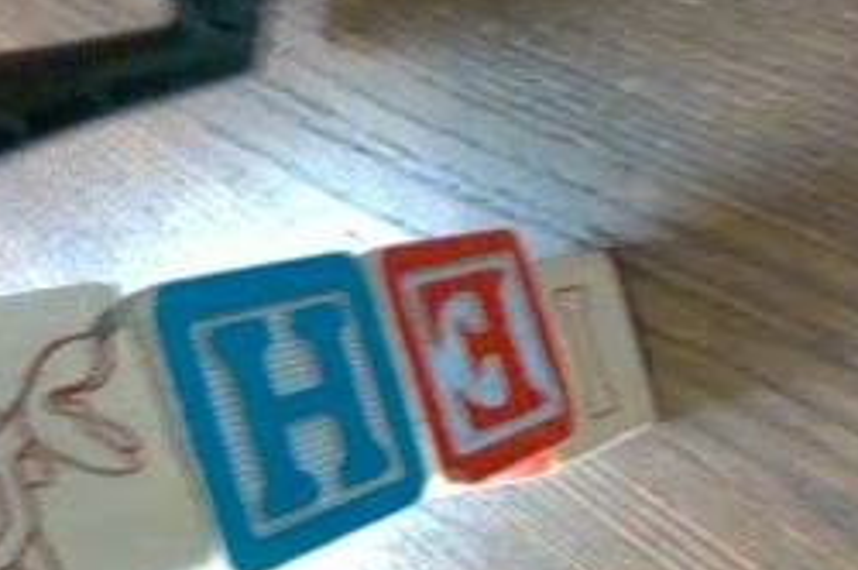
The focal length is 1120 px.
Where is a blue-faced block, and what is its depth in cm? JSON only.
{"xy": [265, 327], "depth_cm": 12.6}
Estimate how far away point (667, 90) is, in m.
0.169
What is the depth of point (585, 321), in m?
0.172
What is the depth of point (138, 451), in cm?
11.0
